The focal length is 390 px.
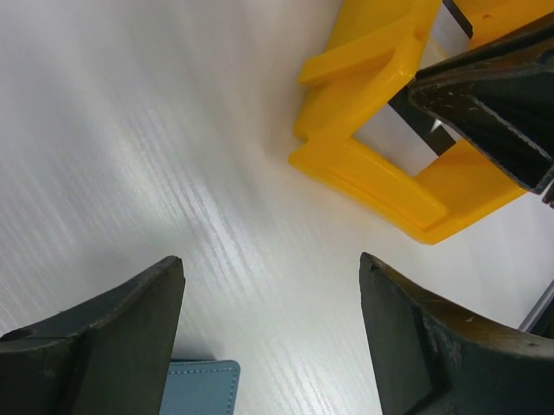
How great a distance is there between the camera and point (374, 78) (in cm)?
16.3

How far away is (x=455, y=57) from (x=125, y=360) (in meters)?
0.19

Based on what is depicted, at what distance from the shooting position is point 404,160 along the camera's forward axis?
0.24 m

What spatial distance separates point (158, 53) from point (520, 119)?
0.16 meters

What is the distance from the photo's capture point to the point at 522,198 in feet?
1.23

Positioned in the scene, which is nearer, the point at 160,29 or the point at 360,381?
the point at 160,29

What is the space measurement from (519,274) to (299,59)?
12.43 inches

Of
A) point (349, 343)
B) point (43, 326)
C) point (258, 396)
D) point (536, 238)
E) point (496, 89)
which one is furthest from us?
point (536, 238)

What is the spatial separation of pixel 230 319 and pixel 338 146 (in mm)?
103

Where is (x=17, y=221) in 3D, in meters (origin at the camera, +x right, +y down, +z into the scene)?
(-0.099, 0.005, 0.144)

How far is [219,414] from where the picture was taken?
0.18m

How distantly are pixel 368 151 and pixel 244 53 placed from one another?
79 mm

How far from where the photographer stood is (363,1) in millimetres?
206

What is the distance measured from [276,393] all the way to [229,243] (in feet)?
0.31

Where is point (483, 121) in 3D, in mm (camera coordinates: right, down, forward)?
(96, -40, 181)

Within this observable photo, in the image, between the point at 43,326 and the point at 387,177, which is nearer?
the point at 43,326

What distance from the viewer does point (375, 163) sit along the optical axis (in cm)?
18.5

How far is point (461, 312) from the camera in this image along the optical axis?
89 mm

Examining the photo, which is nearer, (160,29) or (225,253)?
(160,29)

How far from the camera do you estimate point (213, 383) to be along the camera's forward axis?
17.8 centimetres

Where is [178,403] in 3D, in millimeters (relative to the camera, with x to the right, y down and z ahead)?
(-44, 88, 168)

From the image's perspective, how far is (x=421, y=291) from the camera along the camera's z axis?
0.10m

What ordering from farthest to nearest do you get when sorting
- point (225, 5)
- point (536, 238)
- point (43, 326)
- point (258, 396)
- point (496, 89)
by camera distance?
point (536, 238)
point (258, 396)
point (225, 5)
point (496, 89)
point (43, 326)
